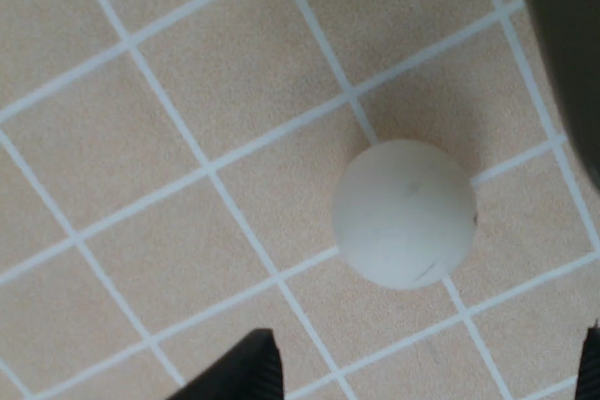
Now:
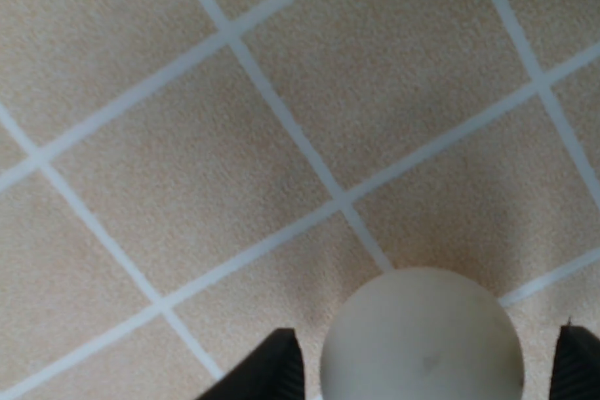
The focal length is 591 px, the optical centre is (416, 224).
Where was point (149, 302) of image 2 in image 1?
[199, 165]
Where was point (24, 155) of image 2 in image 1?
[117, 41]
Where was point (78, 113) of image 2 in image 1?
[161, 11]
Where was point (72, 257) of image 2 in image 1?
[144, 123]
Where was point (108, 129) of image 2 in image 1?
[182, 25]
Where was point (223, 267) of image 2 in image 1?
[257, 141]
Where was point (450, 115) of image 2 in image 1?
[434, 34]
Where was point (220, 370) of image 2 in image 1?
[247, 224]
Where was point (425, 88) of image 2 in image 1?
[417, 12]
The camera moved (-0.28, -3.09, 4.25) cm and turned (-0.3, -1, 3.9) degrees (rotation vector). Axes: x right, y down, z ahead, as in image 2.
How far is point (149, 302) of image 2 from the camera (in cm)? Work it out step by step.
Match in image 1: (199, 165)
Lens distortion: small
Without the rotation = (199, 165) rotated by (0.3, 1, -3.9) degrees = (207, 177)
Parallax in y = 177 - 302 = -125 px
Pixels from centre = 177 - 224 = -47 px
Depth = (focal length · move down - pixels from centre · move ahead) / parallax = (591 · (-3.09) - (-47) · 4.25) / (-125) = (-1826.19 - (-199.75)) / (-125) = -1626.44 / (-125) = 13.0 cm
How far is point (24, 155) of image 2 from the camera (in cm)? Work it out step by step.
Match in image 1: (117, 41)
Lens distortion: small
Without the rotation = (117, 41) rotated by (0.3, 1, -3.9) degrees = (118, 60)
Parallax in y = 60 - 155 = -95 px
Pixels from centre = 60 - 224 = -164 px
Depth = (focal length · move down - pixels from centre · move ahead) / parallax = (591 · (-3.09) - (-164) · 4.25) / (-95) = (-1826.19 - (-697)) / (-95) = -1129.19 / (-95) = 11.9 cm
